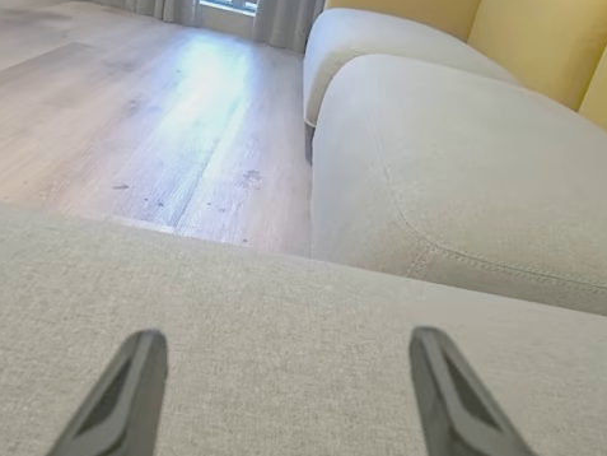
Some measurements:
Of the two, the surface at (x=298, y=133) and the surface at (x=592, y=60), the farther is the surface at (x=298, y=133).
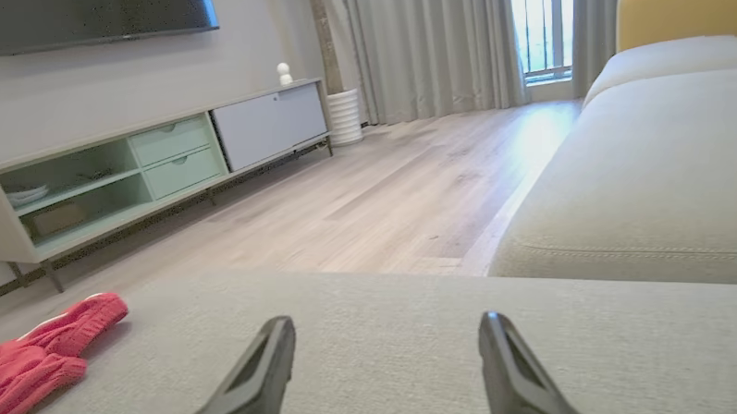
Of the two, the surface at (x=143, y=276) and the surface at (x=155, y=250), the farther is the surface at (x=155, y=250).
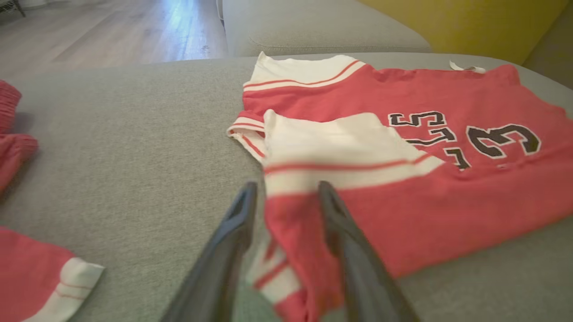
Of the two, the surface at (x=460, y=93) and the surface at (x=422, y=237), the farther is the surface at (x=460, y=93).
